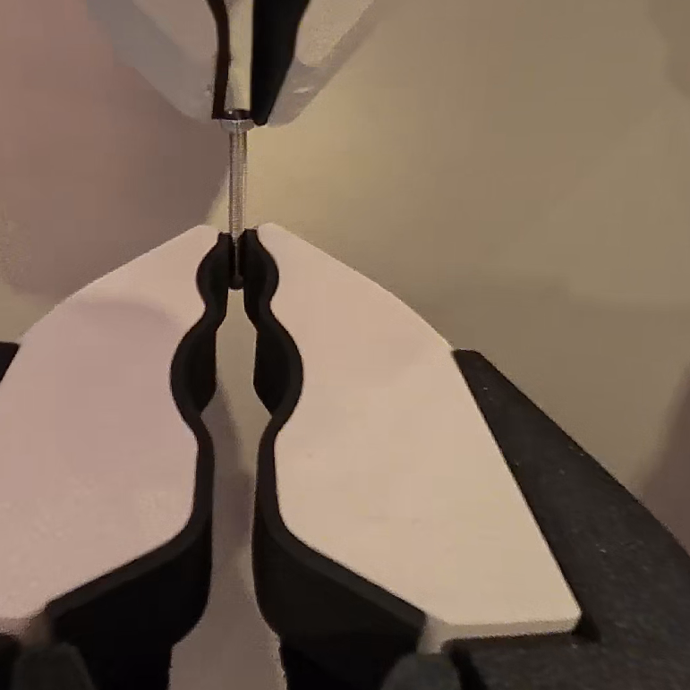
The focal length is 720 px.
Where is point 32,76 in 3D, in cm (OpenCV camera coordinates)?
(-10.9, -9.4, 22.9)

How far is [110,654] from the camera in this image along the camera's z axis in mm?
70

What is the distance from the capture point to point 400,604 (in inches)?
2.72

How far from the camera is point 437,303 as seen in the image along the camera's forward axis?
0.894 feet

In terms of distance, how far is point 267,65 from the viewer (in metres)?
0.100

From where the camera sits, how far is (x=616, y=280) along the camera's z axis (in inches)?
11.34

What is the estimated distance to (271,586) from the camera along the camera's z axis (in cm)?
7.7

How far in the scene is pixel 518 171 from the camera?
10.82 inches

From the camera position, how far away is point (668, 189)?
290 millimetres

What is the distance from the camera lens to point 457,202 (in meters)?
0.270
